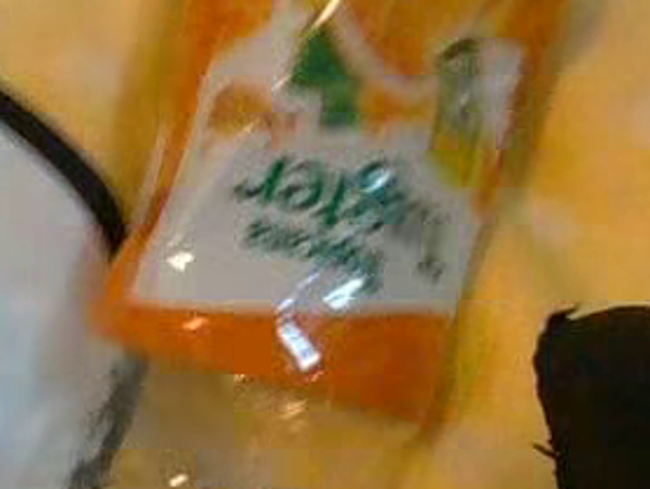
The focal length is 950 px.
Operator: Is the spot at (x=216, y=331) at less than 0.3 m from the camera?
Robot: Yes.
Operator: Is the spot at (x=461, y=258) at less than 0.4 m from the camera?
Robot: Yes.
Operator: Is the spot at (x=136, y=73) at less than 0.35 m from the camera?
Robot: Yes.
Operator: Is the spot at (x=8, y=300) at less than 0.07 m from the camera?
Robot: No.
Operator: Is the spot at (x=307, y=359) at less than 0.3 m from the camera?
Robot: Yes.
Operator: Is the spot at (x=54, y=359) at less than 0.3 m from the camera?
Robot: Yes.
